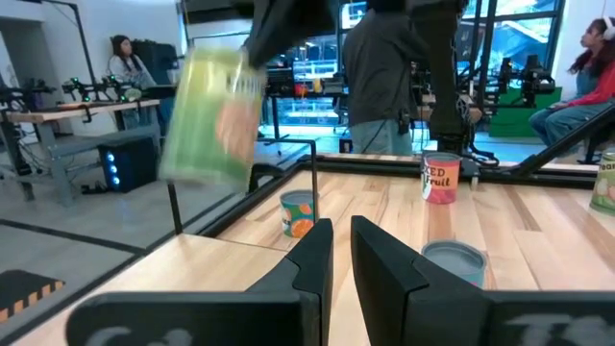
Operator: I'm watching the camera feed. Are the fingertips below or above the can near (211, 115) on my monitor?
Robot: Below
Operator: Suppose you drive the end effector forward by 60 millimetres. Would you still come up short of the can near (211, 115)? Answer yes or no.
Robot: Yes
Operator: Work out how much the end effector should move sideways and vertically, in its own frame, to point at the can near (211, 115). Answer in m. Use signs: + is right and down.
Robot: -0.08, -0.02
